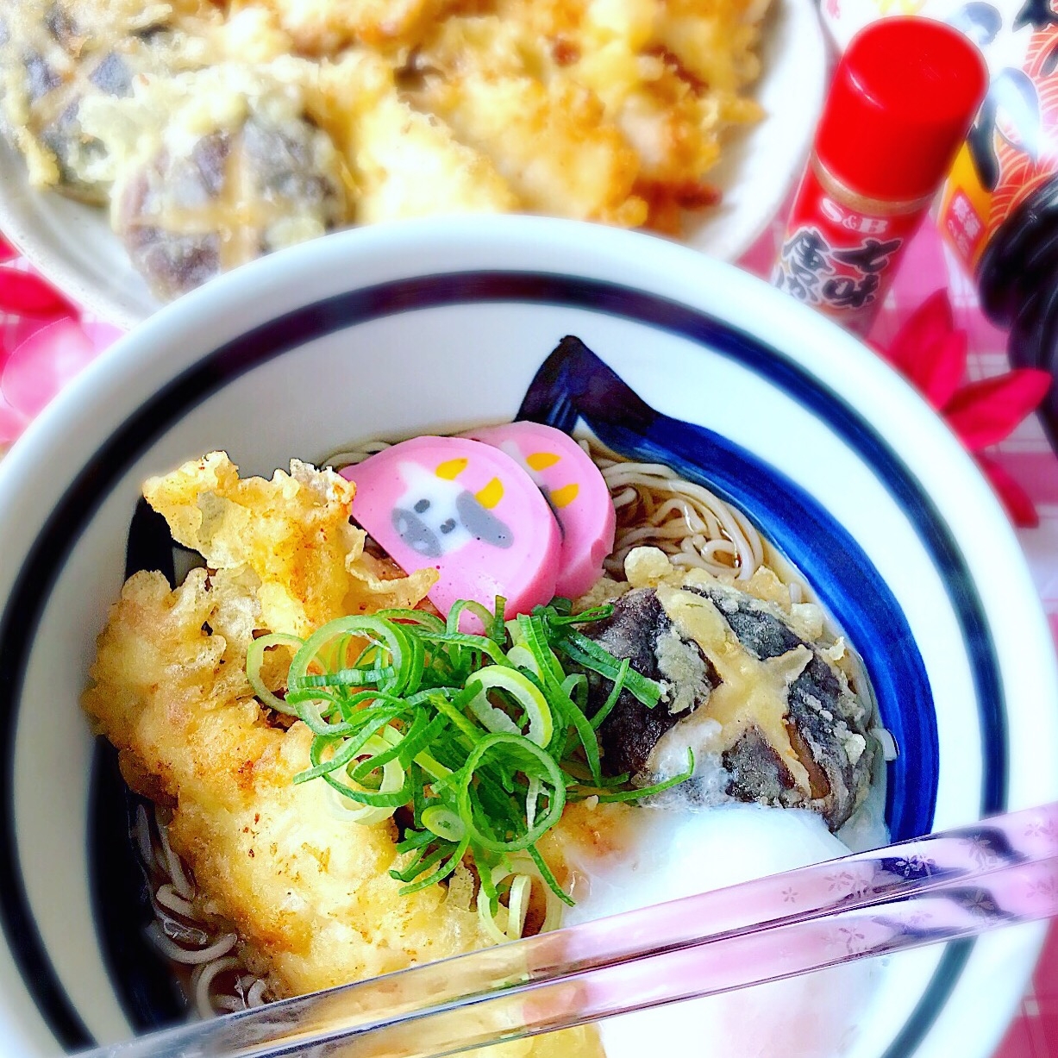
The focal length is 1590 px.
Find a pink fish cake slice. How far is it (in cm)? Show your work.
Pixel: (460, 520)
Opposite edges: (363, 462), (555, 579)
Span in the image = √((555 - 363)² + (579 - 462)²) = 225 px
Physical span ≈ 4.6 cm
Depth = focal length × physical span / span in the image = 1590 × 4.6 / 225 = 32.5 cm
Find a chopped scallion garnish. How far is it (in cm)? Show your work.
Pixel: (460, 735)
Opposite edges: (250, 647), (662, 789)
Span in the image = √((662 - 250)² + (789 - 647)²) = 436 px
Physical span ≈ 7.9 cm
Depth = focal length × physical span / span in the image = 1590 × 7.9 / 436 = 28.8 cm
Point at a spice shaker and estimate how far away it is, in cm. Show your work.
Pixel: (877, 162)
Opposite edges: (818, 308), (936, 22)
Span in the image = √((936 - 818)² + (308 - 22)²) = 309 px
Physical span ≈ 6.5 cm
Depth = focal length × physical span / span in the image = 1590 × 6.5 / 309 = 33.4 cm
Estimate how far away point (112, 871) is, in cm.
29.2
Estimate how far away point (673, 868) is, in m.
0.290
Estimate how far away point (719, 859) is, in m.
0.287
